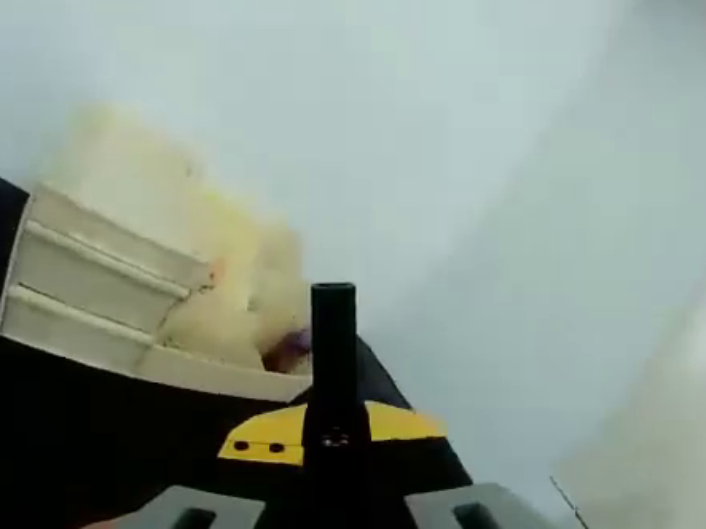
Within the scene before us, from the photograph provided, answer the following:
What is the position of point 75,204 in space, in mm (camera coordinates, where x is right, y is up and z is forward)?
(-155, 33, 141)

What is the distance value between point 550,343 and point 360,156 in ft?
1.596

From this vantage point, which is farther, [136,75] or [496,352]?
[496,352]

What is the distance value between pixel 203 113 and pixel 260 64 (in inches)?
3.43

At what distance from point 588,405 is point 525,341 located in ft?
0.621

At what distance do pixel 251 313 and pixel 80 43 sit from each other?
0.370m

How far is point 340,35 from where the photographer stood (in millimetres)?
342

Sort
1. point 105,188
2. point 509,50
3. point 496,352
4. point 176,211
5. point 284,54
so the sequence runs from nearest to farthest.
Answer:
1. point 105,188
2. point 176,211
3. point 284,54
4. point 509,50
5. point 496,352

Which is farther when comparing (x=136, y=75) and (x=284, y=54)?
(x=284, y=54)

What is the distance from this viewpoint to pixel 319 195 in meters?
0.487

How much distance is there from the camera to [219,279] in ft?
1.162

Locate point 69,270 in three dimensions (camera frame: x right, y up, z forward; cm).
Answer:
(-18.1, -0.5, 16.0)

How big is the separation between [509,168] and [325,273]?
45.8 cm

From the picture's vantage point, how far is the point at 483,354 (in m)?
0.629

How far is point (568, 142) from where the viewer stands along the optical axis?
2.062 ft

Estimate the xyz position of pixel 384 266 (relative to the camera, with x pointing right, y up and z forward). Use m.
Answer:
(0.064, -0.005, 0.675)

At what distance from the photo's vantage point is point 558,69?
1.784ft

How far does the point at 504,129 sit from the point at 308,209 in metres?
0.421

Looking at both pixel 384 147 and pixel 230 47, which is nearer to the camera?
pixel 230 47

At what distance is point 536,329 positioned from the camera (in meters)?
0.581

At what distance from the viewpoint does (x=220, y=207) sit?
1.145ft

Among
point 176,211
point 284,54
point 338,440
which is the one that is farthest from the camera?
point 284,54

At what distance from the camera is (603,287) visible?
520mm
